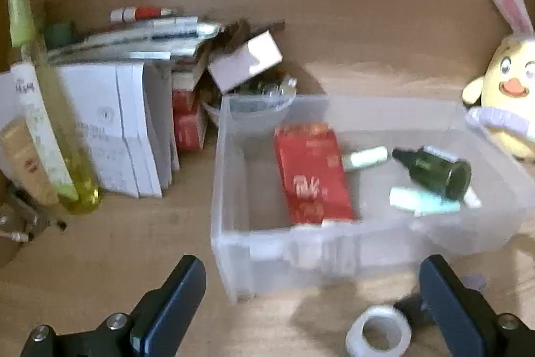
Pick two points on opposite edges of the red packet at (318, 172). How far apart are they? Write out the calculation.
Actual size ≈ 5.7 cm
Edge pixels: (281, 181), (343, 167)
Apparent size = √((343 - 281)² + (181 - 167)²) = 64 px
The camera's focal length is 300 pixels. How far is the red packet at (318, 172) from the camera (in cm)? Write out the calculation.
Depth = focal length · actual size / apparent size = 300 · 5.7 / 64 = 26.7 cm
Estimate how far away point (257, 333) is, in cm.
18.5
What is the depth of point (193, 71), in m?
0.260
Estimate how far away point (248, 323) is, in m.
0.190
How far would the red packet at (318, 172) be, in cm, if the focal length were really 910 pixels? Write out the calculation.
Depth = focal length · actual size / apparent size = 910 · 5.7 / 64 = 81.0 cm
